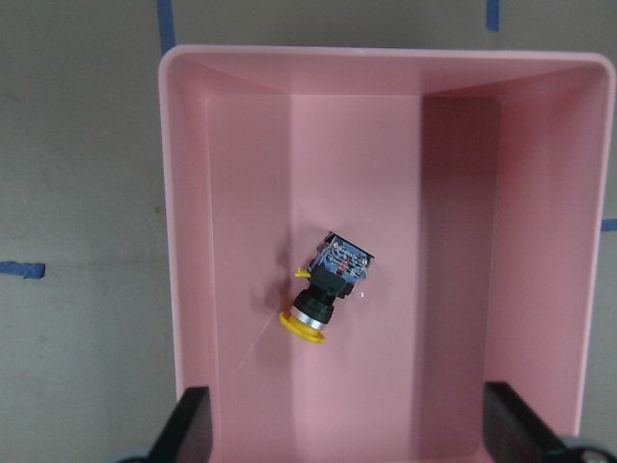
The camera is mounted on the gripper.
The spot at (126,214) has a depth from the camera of 32.0 cm.
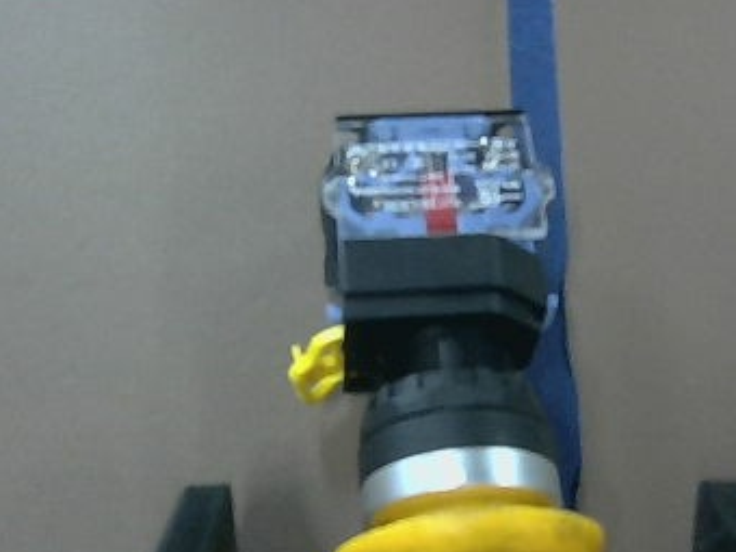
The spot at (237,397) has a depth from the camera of 17.5 cm.
